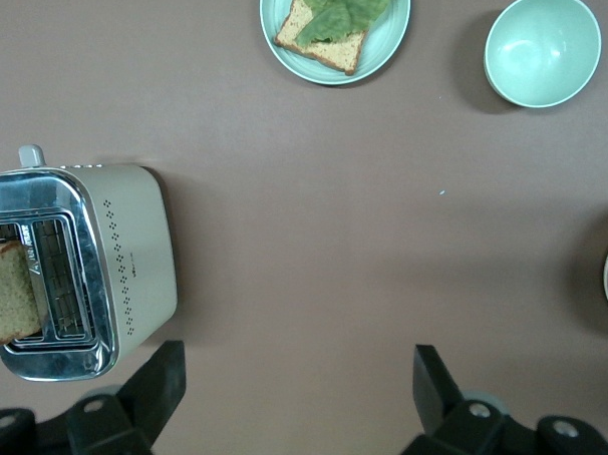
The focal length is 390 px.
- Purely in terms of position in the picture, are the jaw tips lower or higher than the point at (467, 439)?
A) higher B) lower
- A)
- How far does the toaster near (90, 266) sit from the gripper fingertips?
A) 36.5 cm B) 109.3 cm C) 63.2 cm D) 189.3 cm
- A)
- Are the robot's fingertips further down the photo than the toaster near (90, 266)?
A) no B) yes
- B)
